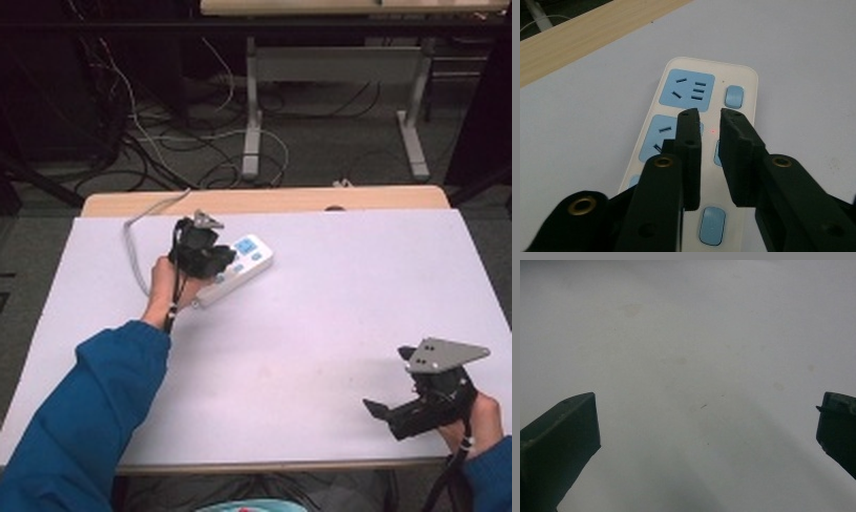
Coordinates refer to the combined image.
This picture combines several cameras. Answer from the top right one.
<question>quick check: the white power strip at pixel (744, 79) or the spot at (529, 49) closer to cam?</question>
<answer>the white power strip at pixel (744, 79)</answer>
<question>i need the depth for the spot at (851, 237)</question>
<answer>~4.6 cm</answer>
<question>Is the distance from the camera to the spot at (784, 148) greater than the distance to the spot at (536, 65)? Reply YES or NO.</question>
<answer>NO</answer>
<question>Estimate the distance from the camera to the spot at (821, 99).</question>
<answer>~18.8 cm</answer>
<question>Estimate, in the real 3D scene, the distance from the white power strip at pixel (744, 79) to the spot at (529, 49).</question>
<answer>~24.6 cm</answer>
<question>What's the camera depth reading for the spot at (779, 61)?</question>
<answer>~21.1 cm</answer>
